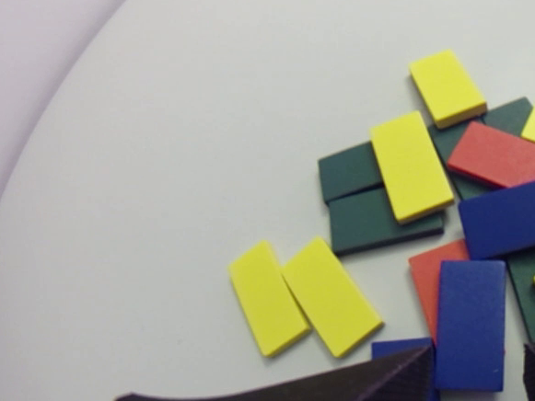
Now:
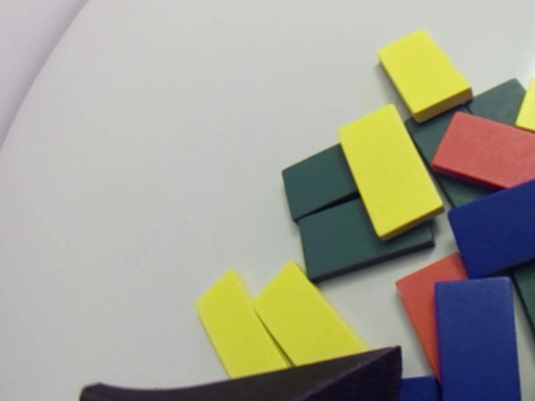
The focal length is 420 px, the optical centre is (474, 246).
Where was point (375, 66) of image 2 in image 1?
[405, 78]
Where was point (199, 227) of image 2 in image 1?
[237, 203]
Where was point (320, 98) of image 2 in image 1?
[355, 101]
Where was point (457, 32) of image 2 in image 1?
[478, 52]
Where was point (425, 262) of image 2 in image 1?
[435, 245]
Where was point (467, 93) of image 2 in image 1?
[482, 106]
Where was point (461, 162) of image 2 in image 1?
[472, 163]
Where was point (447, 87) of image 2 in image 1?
[465, 101]
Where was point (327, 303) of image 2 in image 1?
[347, 275]
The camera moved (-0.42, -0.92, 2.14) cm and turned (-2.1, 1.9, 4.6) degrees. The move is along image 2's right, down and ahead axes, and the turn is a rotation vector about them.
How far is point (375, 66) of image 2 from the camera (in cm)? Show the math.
In image 1: (405, 78)
Lens distortion: too large to triangulate
Estimated depth ≈ 15.0 cm
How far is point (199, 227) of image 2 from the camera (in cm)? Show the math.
In image 1: (237, 203)
Lens distortion: too large to triangulate
Estimated depth ≈ 13.8 cm
